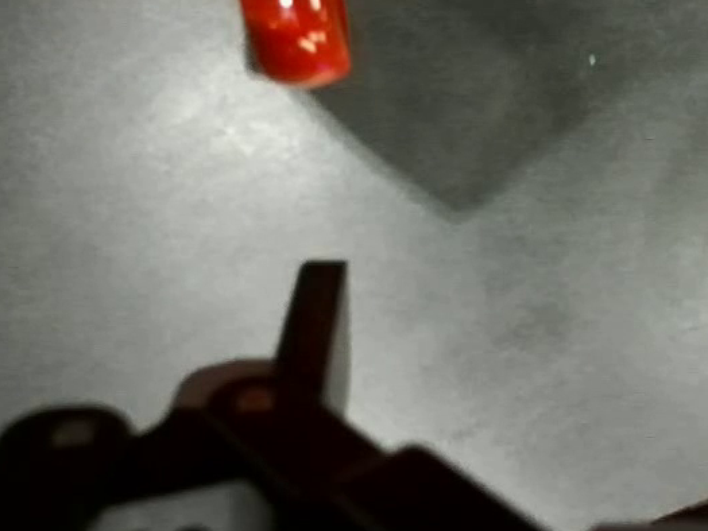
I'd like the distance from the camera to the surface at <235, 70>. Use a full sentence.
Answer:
The camera is separated from the surface at <235, 70> by 0.219 m.
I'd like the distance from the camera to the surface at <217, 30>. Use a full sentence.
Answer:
The camera is separated from the surface at <217, 30> by 0.215 m.
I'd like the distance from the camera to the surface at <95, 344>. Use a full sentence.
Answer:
The camera is separated from the surface at <95, 344> by 0.247 m.
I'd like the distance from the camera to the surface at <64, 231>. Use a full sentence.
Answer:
The camera is separated from the surface at <64, 231> by 0.235 m.
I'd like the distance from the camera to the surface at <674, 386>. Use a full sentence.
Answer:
The camera is separated from the surface at <674, 386> by 0.251 m.
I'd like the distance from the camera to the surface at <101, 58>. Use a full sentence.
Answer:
The camera is separated from the surface at <101, 58> by 0.218 m.
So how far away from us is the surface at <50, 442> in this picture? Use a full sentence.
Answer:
The surface at <50, 442> is at a depth of 0.107 m.
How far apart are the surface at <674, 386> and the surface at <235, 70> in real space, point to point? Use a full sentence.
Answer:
As the crow flies, the surface at <674, 386> to the surface at <235, 70> is 0.135 m.
